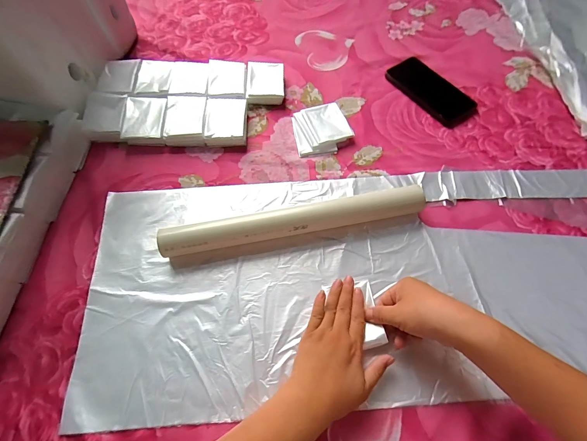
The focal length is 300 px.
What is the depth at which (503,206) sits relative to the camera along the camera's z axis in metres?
0.437

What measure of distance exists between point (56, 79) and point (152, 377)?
0.431 meters

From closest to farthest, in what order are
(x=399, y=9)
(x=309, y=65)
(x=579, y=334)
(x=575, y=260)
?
(x=579, y=334), (x=575, y=260), (x=309, y=65), (x=399, y=9)

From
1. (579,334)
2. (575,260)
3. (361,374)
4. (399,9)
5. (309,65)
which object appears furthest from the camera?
(399,9)

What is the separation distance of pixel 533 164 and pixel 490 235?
16.2 centimetres

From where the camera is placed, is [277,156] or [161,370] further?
[277,156]

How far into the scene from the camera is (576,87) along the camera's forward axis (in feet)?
1.666

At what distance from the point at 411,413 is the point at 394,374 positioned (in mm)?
40

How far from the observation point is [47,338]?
1.152 ft

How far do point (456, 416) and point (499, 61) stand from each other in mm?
611

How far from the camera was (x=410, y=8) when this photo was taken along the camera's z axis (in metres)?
0.646

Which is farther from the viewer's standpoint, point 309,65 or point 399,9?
point 399,9

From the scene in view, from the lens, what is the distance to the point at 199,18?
641 millimetres

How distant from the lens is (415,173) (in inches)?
17.94

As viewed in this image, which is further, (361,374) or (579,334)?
(579,334)

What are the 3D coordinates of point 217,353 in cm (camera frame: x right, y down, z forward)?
(-9.0, 15.8, 35.6)

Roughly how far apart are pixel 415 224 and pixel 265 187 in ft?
0.744

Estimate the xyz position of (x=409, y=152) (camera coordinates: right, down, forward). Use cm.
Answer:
(18.8, -11.1, 48.4)

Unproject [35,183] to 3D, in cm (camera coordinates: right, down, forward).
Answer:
(-34.6, -5.0, 40.1)

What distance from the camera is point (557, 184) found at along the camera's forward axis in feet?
1.476

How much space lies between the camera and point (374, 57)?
0.585m

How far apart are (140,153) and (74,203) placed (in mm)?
122

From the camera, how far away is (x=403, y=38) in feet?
1.999
